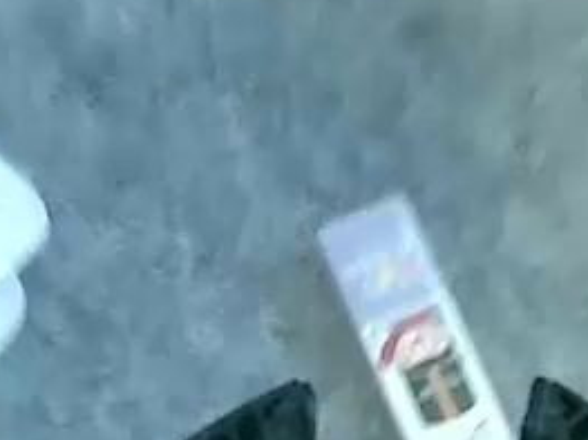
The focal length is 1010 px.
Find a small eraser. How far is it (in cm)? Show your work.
Position in the image: (434, 383)
Edges: (388, 403), (482, 362)
Size in the image = sqrt((482 - 388)^2 + (403 - 362)^2) = 103 px
Actual size: about 1.6 cm
Depth = focal length * actual size / size in the image = 1010 * 1.6 / 103 = 15.7 cm
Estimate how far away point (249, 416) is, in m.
0.12
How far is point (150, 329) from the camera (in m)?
0.17
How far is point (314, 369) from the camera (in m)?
0.17
